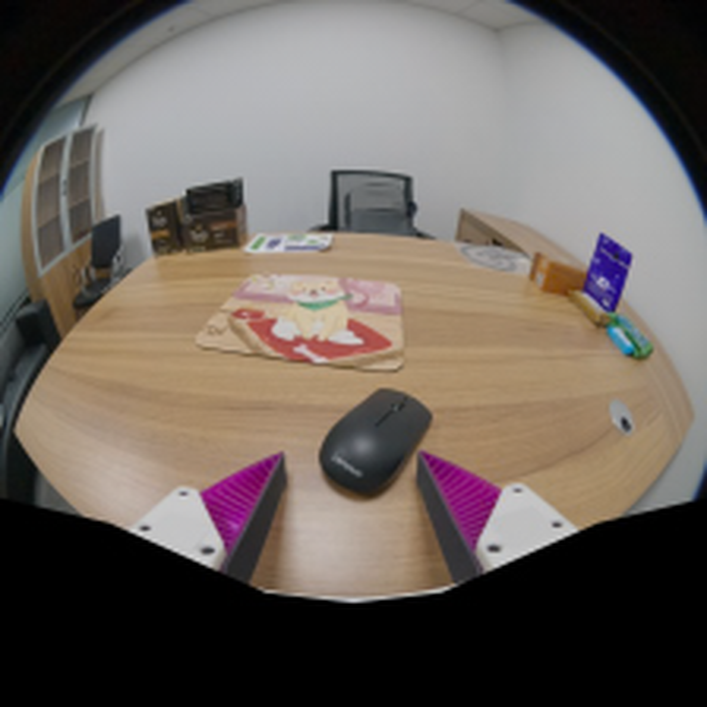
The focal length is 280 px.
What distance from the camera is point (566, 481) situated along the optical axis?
0.18 meters

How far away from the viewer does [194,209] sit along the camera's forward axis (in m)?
0.51

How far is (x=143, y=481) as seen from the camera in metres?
0.17

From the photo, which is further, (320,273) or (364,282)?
(320,273)

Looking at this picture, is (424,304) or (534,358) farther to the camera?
(424,304)

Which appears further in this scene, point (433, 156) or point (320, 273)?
point (433, 156)

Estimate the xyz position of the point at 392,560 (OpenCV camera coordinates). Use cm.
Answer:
(2.7, 14.4, 14.9)

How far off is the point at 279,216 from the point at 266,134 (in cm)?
61.5

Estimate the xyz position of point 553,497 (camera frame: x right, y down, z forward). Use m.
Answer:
(0.184, 0.134, 0.174)

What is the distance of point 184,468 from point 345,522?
0.14 m

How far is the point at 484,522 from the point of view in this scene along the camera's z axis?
0.08 meters

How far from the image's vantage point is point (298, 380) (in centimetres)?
27.7

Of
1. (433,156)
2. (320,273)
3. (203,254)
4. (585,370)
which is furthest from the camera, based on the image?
(433,156)

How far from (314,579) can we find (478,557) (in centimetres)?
13.2

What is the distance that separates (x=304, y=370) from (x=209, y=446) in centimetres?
12.6

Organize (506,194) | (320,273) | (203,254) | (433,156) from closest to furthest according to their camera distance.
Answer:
(320,273) → (203,254) → (433,156) → (506,194)

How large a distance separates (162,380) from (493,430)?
35.8 centimetres

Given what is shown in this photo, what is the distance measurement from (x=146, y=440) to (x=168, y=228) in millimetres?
588

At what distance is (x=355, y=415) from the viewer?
21.2cm

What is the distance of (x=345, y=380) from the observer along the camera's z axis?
281 mm

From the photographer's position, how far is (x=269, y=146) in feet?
4.39

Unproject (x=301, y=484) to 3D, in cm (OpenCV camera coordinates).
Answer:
(-4.0, 10.2, 19.3)

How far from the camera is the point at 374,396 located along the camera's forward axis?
0.792 ft
